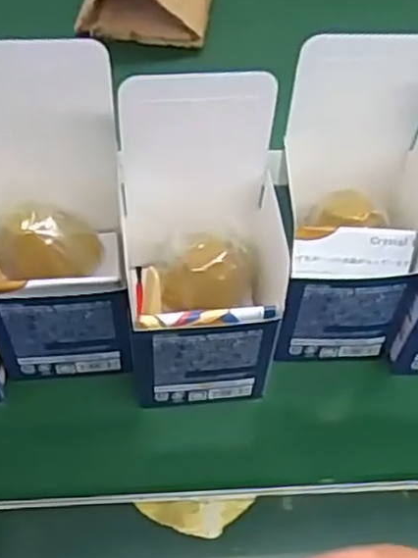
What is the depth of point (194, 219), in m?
0.34
